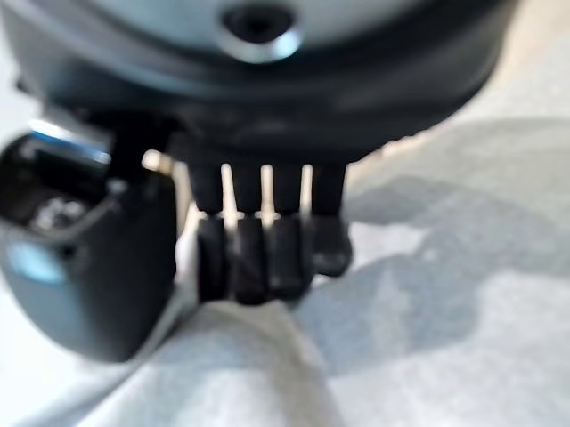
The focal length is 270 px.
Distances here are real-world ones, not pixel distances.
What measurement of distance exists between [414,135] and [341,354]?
76mm

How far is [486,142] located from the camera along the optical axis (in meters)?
0.169

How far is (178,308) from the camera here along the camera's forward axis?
0.301 ft

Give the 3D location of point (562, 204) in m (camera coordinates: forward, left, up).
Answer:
(0.116, -0.121, 0.008)

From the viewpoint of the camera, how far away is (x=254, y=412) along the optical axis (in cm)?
7.3

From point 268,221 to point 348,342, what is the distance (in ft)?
0.182

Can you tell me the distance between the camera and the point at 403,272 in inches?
4.45

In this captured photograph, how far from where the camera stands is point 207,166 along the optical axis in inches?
3.70

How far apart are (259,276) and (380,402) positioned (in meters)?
0.055

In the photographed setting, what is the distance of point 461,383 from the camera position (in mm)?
81

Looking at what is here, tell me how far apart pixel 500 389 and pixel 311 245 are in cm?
6.9

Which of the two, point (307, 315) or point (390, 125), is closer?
point (390, 125)

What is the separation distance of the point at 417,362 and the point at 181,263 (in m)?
0.086

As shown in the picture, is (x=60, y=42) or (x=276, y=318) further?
(x=276, y=318)

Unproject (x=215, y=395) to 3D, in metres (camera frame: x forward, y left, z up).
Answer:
(0.076, 0.020, -0.049)

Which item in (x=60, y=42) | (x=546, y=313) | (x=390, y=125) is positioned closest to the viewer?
(x=60, y=42)

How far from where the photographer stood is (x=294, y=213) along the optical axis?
0.113 meters

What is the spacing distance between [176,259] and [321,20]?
0.064 meters

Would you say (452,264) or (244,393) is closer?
(244,393)

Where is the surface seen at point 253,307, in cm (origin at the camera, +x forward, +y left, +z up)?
(9.7, 1.1, -3.1)

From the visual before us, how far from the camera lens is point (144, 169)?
0.203 feet

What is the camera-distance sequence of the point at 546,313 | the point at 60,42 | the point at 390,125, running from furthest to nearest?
1. the point at 546,313
2. the point at 390,125
3. the point at 60,42

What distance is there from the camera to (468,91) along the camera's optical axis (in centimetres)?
6.2
